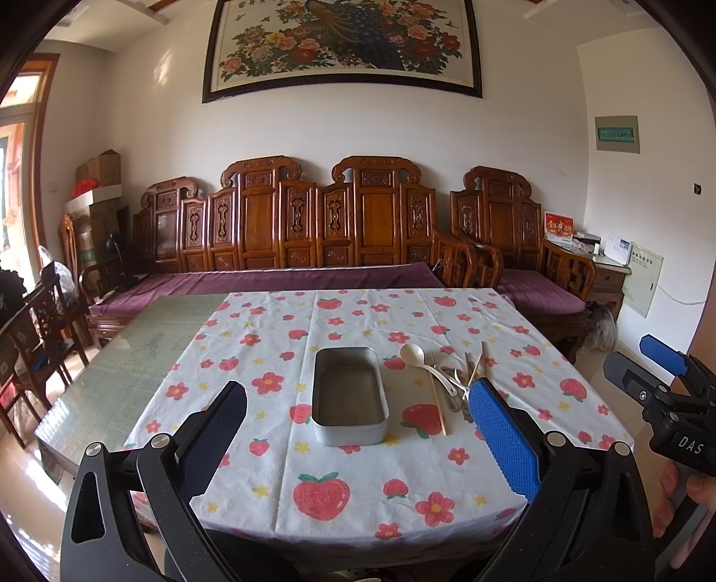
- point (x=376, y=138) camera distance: 1.4 meters.
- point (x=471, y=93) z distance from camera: 1.3 meters.
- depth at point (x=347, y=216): 1.5 meters.
